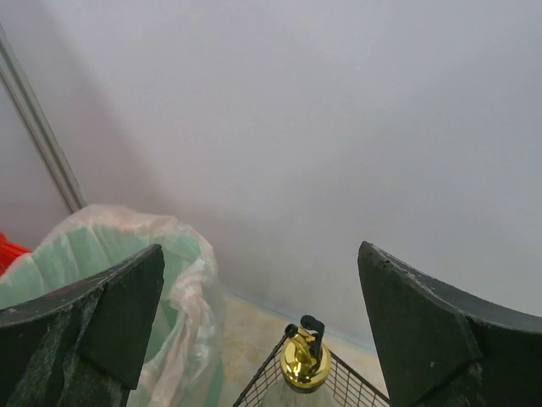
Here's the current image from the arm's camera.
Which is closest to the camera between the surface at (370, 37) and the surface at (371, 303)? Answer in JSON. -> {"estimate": "surface at (371, 303)"}
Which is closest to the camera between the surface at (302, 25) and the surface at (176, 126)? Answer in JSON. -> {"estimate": "surface at (302, 25)"}
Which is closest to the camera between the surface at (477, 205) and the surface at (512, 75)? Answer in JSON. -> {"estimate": "surface at (512, 75)"}
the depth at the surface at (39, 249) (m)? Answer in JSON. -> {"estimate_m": 0.385}
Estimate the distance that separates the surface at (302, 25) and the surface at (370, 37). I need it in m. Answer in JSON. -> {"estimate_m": 0.070}
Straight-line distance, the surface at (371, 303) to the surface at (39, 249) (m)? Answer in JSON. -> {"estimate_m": 0.402}
